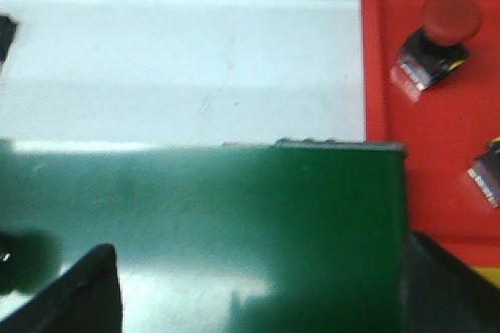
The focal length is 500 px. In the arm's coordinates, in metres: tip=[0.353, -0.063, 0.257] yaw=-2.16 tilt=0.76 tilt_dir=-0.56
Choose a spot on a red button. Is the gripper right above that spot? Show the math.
Red button: at (453, 16)
Spot straight below the gripper: (276, 319)
Gap right in the picture ~ 0.119 m
Gap up in the picture ~ 0.178 m
Picture right, in the arm's axes = (cos(yaw), sin(yaw)) = (cos(-2.16), sin(-2.16)) = (-0.556, -0.831)
Picture up, in the arm's axes = (-sin(yaw), cos(yaw)) = (0.831, -0.556)
Move = gap right * picture right + gap up * picture up = 0.119 * (-0.556, -0.831) + 0.178 * (0.831, -0.556) = (0.082, -0.198) m
Target = tip + move = (0.353, -0.063) + (0.082, -0.198) = (0.435, -0.261) m
Distance to move = sqrt(0.082**2 + (-0.198)**2) = 0.214 m
Lined up (within 0.02 m)? 0.214 >= 0.02, so no
